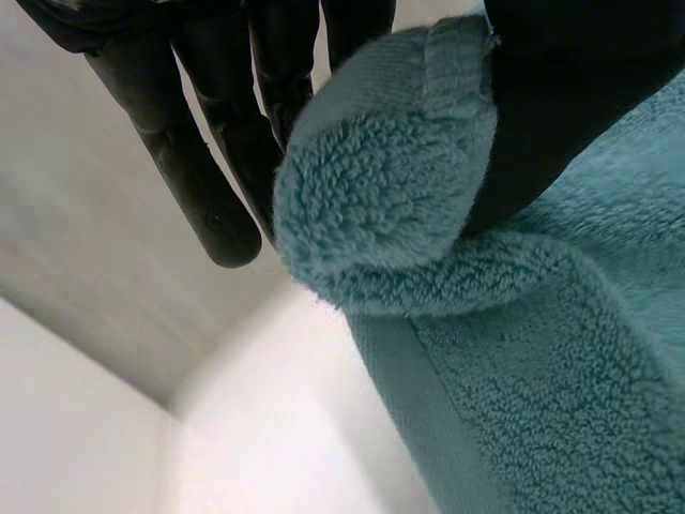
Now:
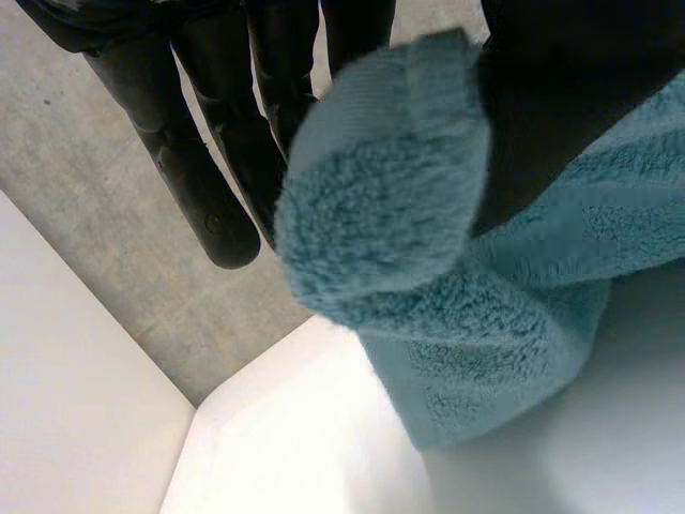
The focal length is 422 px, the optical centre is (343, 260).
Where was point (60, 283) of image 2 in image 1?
out of view
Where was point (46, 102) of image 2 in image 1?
out of view
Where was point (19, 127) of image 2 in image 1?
out of view
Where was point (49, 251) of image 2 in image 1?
out of view
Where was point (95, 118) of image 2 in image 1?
out of view
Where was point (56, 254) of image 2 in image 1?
out of view
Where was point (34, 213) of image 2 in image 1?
out of view
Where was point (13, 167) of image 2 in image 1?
out of view
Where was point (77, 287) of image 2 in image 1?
out of view
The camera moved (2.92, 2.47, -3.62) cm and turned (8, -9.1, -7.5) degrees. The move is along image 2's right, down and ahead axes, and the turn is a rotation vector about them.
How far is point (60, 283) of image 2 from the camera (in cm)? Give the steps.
Same point in image 1: out of view, so can't triangulate
Depth by eye ≈ 55.8 cm
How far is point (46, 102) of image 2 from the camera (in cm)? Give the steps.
Same point in image 1: out of view, so can't triangulate
Depth by eye ≈ 57.0 cm
